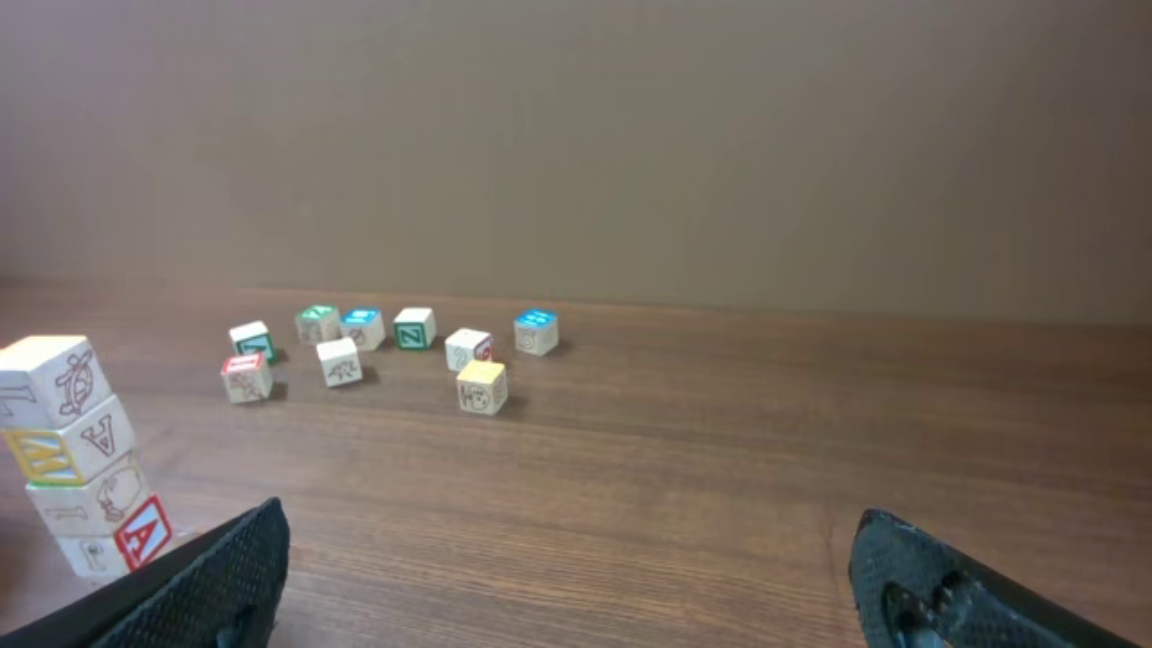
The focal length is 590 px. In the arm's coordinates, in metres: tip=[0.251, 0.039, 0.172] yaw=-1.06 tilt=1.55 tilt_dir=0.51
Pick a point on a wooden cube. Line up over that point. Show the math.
Wooden cube: pixel (54, 384)
Where the gripper would land: below the picture
Gap right in the picture ≈ -0.223 m
Gap up in the picture ≈ 0.139 m
Picture right, in the arm's axes = (cos(yaw), sin(yaw)) = (cos(-1.06), sin(-1.06)) = (0.489, -0.872)
Picture up, in the arm's axes = (-sin(yaw), cos(yaw)) = (0.872, 0.489)
Move = gap right × picture right + gap up × picture up = -0.223 × (0.489, -0.872) + 0.139 × (0.872, 0.489) = (0.012, 0.262) m
New position = tip + move = (0.251, 0.039) + (0.012, 0.262) = (0.263, 0.301) m
Length of the move = √(0.012² + 0.262²) = 0.262 m
Already lined up (within 0.02 m)? 0.262 ≥ 0.02, so no
